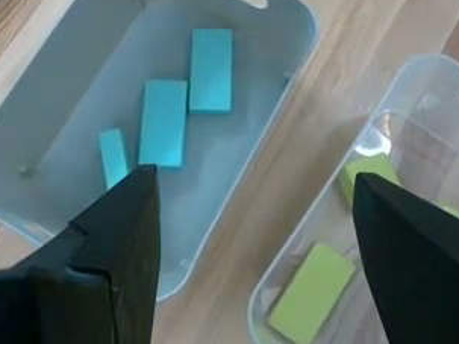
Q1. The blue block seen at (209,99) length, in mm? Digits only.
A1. 61

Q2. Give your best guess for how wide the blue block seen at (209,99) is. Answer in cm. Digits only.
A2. 2.9

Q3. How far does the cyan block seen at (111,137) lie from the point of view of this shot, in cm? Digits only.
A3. 32.0

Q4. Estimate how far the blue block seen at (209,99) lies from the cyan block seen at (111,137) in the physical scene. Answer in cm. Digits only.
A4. 7.2

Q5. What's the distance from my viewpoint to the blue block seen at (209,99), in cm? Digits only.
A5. 34.4

